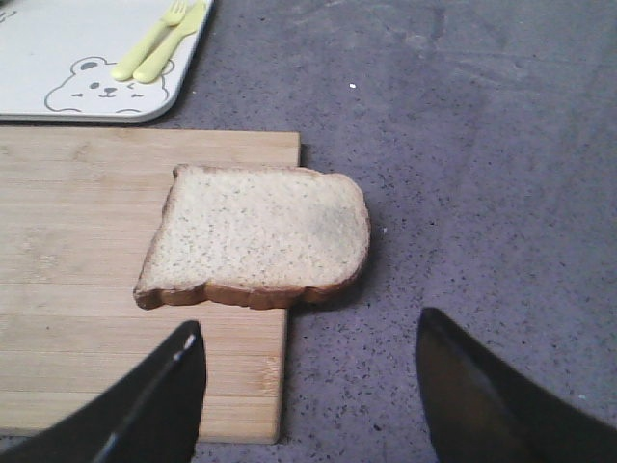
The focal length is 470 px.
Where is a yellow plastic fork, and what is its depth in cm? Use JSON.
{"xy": [122, 71], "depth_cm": 46.4}
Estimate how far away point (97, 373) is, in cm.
26.2
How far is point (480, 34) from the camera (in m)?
0.521
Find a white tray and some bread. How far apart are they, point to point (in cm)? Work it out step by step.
White tray: pixel (61, 45), depth ≈ 50.7 cm
Bread: pixel (268, 236), depth ≈ 30.2 cm
Difference in the image plane ≈ 30.5 cm
Depth difference = 50.7 - 30.2 = 20.5 cm
Straight-line distance = sqrt(difference in the image plane^2 + depth difference^2) = sqrt(30.5^2 + 20.5^2) = 36.7 cm
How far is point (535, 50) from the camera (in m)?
0.498
